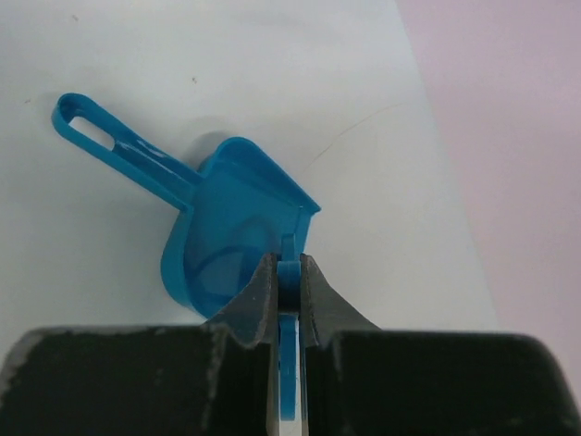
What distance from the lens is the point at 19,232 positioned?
0.156 metres

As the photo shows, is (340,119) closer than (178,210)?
No

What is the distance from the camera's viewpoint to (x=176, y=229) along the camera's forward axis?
20.5 cm

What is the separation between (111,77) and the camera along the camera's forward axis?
0.652ft

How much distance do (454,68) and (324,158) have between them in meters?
0.335

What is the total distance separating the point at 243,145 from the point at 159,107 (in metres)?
0.056

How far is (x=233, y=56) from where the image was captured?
269mm

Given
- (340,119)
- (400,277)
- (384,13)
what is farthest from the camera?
(384,13)

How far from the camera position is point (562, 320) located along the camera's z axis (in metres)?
0.576

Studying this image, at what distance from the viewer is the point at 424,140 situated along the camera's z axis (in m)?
0.506

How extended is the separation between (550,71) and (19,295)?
59.5 centimetres

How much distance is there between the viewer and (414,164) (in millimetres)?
465

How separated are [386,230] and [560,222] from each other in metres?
0.329

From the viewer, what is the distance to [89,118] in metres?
0.185

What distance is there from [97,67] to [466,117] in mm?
512

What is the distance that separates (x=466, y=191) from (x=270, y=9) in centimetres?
42.7

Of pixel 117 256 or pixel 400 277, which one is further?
pixel 400 277

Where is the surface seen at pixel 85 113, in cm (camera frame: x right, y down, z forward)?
(-10.5, -5.4, 18.4)

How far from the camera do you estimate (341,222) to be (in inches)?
12.90

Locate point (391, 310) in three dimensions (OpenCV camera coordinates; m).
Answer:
(0.101, 0.092, 0.363)

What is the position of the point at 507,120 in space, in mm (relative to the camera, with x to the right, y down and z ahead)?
(311, -140, 514)

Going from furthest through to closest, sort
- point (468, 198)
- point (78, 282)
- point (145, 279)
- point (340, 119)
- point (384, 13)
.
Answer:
point (468, 198) → point (384, 13) → point (340, 119) → point (145, 279) → point (78, 282)

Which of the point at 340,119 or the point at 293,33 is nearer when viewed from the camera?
the point at 293,33
